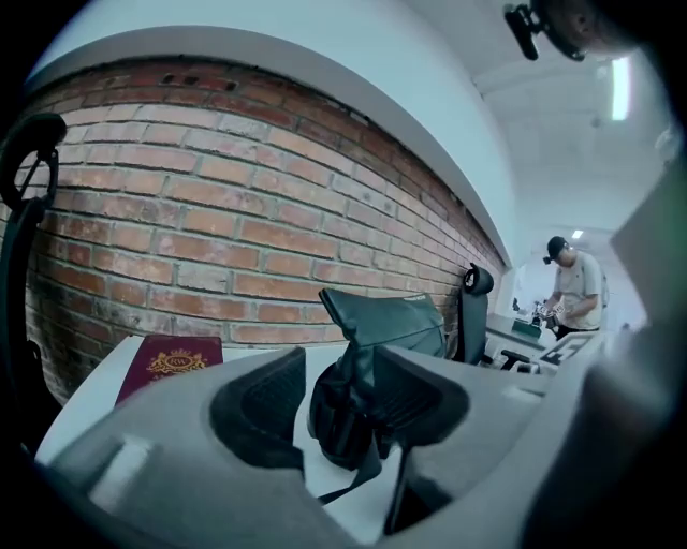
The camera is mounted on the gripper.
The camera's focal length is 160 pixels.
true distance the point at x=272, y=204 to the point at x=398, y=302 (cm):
32
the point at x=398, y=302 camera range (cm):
25
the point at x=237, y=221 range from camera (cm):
30
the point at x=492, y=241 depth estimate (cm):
105
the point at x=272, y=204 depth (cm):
32
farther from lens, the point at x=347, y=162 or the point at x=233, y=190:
point at x=347, y=162
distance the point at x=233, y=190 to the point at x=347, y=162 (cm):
30
